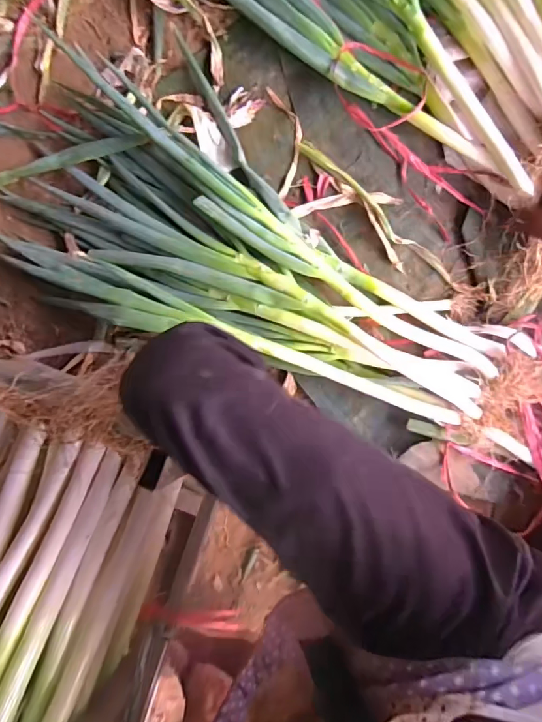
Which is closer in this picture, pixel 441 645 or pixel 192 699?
pixel 441 645

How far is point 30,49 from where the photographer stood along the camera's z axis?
0.78 m

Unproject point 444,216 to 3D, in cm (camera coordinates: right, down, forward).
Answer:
(26.8, -22.4, 66.0)

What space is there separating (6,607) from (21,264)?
0.50 meters

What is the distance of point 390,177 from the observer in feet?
2.21

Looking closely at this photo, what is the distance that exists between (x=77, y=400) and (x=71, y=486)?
0.12 m

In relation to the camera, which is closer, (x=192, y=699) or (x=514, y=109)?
(x=514, y=109)

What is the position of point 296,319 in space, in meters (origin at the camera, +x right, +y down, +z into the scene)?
(0.039, -0.065, 0.677)

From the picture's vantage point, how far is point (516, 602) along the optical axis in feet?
1.04

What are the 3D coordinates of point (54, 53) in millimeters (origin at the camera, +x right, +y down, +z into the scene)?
(-390, -558, 786)

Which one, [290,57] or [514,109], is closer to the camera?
[514,109]

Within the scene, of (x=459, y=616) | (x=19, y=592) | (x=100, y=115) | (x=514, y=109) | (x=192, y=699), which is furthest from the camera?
(x=100, y=115)

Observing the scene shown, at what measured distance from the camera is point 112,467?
545 mm

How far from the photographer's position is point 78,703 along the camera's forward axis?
1.753 ft

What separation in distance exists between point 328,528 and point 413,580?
0.216 feet

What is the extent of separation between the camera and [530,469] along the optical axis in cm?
64.5

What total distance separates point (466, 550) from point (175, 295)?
0.52m

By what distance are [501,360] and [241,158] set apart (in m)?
0.50

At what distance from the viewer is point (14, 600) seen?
513 millimetres

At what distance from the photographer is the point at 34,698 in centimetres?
51.3

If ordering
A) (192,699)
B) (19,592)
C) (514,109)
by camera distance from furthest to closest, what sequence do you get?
1. (192,699)
2. (514,109)
3. (19,592)

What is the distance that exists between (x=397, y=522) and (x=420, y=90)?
0.63 m

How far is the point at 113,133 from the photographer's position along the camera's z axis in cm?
73.0
